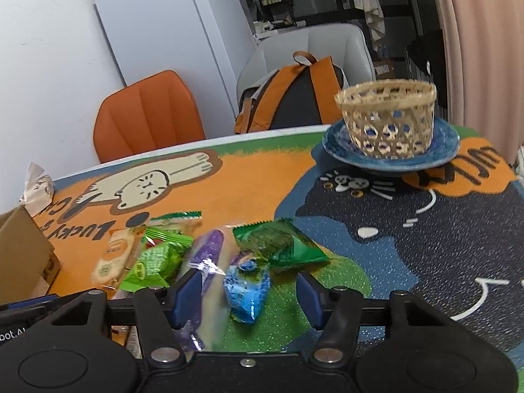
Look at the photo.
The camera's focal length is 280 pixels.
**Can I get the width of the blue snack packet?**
1.2 inches.

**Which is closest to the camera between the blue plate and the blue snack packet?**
The blue snack packet.

